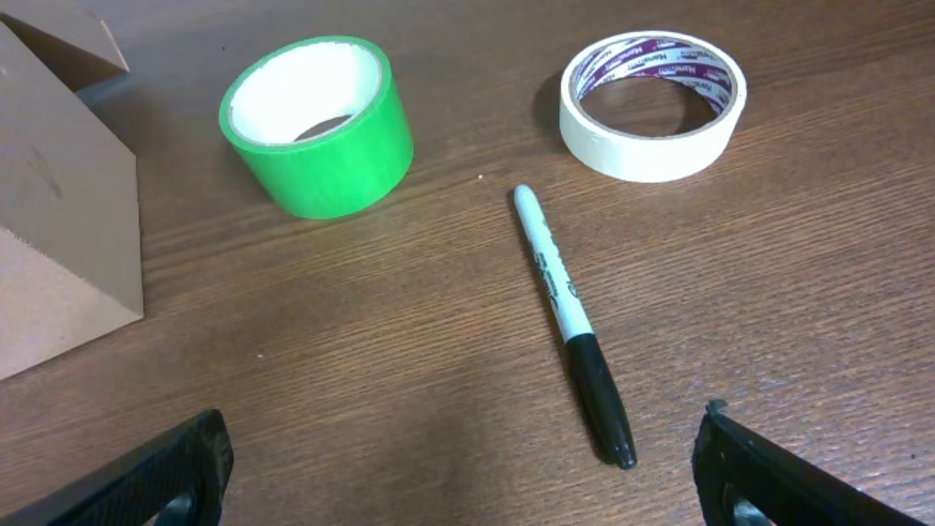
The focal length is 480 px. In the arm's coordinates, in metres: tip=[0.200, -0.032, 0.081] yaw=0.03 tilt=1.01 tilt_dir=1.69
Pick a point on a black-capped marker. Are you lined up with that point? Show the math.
Black-capped marker: pixel (571, 320)
Spot straight below the gripper: (498, 494)
Error right in the image ≈ 0.032 m
Error up in the image ≈ 0.063 m
Image right, in the arm's axes = (cos(yaw), sin(yaw)) = (cos(0.03), sin(0.03)) = (1.000, 0.030)
Image up, in the arm's axes = (-sin(yaw), cos(yaw)) = (-0.030, 1.000)
Move = error right × image right + error up × image up = 0.032 × (1.000, 0.030) + 0.063 × (-0.030, 1.000) = (0.030, 0.064) m
Target = tip + move = (0.200, -0.032) + (0.030, 0.064) = (0.230, 0.032) m
Distance to move = √(0.030² + 0.064²) = 0.071 m
Lined up (within 0.02 m)? 0.071 ≥ 0.02, so no
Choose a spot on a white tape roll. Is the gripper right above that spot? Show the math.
White tape roll: pixel (653, 105)
Spot straight below the gripper: (498, 494)
Error right in the image ≈ 0.094 m
Error up in the image ≈ 0.197 m
Image right, in the arm's axes = (cos(yaw), sin(yaw)) = (cos(0.03), sin(0.03)) = (1.000, 0.030)
Image up, in the arm's axes = (-sin(yaw), cos(yaw)) = (-0.030, 1.000)
Move = error right × image right + error up × image up = 0.094 × (1.000, 0.030) + 0.197 × (-0.030, 1.000) = (0.088, 0.200) m
Target = tip + move = (0.200, -0.032) + (0.088, 0.200) = (0.288, 0.168) m
Distance to move = √(0.088² + 0.200²) = 0.219 m
Lined up (within 0.02 m)? 0.219 ≥ 0.02, so no
